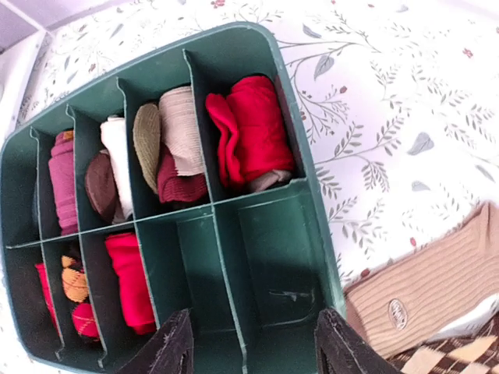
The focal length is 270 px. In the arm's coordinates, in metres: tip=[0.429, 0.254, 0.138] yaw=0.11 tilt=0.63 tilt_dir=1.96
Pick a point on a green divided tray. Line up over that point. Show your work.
Green divided tray: at (270, 256)
Going straight down, the gripper lands at: (282, 271)
Error right in the image ~ -0.010 m
Error up in the image ~ 0.013 m
Image right, in the arm's axes = (cos(yaw), sin(yaw)) = (cos(0.11), sin(0.11)) = (0.994, 0.110)
Image up, in the arm's axes = (-sin(yaw), cos(yaw)) = (-0.110, 0.994)
Move = error right * image right + error up * image up = -0.010 * (0.994, 0.110) + 0.013 * (-0.110, 0.994) = (-0.011, 0.012) m
Target = tip + move = (0.429, 0.254) + (-0.011, 0.012) = (0.418, 0.266) m
Length of the move = sqrt((-0.011)**2 + 0.012**2) = 0.016 m
Lined up before the move (within 0.02 m)? 0.016 < 0.02, so yes
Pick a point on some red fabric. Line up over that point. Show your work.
Red fabric: at (122, 245)
Going straight down, the gripper lands at: (282, 271)
Error right in the image ~ -0.128 m
Error up in the image ~ 0.022 m
Image right, in the arm's axes = (cos(yaw), sin(yaw)) = (cos(0.11), sin(0.11)) = (0.994, 0.110)
Image up, in the arm's axes = (-sin(yaw), cos(yaw)) = (-0.110, 0.994)
Move = error right * image right + error up * image up = -0.128 * (0.994, 0.110) + 0.022 * (-0.110, 0.994) = (-0.130, 0.008) m
Target = tip + move = (0.429, 0.254) + (-0.130, 0.008) = (0.299, 0.262) m
Length of the move = sqrt((-0.130)**2 + 0.008**2) = 0.130 m
Lined up before the move (within 0.02 m)? 0.130 >= 0.02, so no
